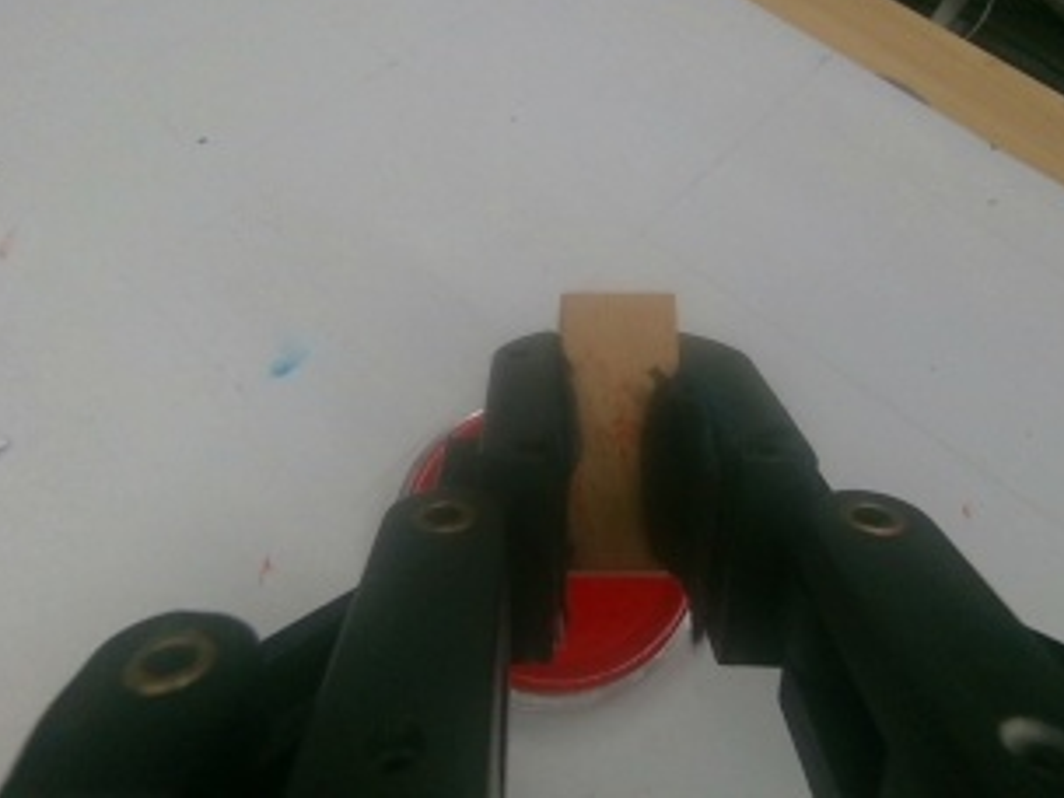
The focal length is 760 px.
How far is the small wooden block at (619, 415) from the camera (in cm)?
10.9
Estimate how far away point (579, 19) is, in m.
0.32
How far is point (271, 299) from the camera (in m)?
0.23
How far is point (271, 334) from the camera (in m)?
0.23
